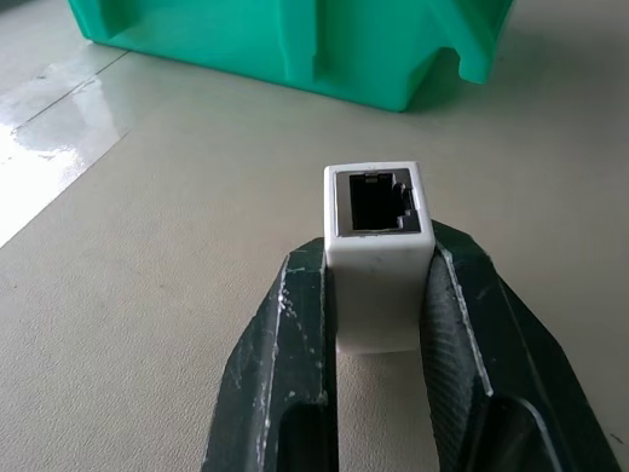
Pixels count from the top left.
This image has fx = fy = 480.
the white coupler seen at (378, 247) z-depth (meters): 0.078
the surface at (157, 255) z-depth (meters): 0.125
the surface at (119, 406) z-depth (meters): 0.097
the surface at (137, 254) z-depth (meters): 0.125
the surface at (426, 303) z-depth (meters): 0.085
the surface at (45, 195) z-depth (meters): 0.142
